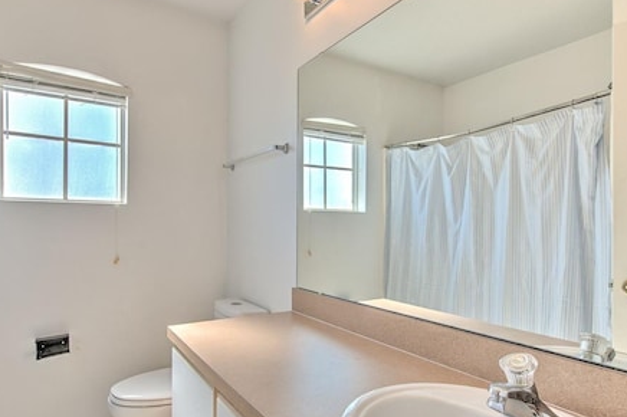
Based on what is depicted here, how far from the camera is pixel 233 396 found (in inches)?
31.7

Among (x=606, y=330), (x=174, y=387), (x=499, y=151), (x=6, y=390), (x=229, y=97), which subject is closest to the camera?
(x=606, y=330)

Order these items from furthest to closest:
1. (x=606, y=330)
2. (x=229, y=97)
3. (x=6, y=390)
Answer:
(x=229, y=97) > (x=6, y=390) > (x=606, y=330)

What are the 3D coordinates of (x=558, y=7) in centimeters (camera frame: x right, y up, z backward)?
(55, 45, -96)

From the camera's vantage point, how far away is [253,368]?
0.93 m

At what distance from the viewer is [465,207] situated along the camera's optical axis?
44.3 inches

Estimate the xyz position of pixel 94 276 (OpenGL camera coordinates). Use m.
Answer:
(-1.18, -0.37, -1.89)

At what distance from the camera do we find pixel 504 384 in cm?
71

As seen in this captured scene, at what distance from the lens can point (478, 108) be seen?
110cm

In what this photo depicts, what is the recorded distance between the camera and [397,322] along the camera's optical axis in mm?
1142

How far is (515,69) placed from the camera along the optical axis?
40.2 inches

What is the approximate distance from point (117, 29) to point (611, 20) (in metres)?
2.14

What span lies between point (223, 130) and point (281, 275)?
1070 mm

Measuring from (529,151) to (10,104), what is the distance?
2.19 metres

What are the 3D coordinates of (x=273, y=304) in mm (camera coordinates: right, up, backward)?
(-204, -482, -1831)

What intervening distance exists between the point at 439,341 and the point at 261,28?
1.79m

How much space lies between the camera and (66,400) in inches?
69.3

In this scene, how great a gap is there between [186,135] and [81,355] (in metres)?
1.35

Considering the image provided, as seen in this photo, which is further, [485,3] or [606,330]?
[485,3]

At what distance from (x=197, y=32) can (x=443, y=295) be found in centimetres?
206

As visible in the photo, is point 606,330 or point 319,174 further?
point 319,174

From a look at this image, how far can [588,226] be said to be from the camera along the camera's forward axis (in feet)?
2.77

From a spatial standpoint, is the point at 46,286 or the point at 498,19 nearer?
the point at 498,19
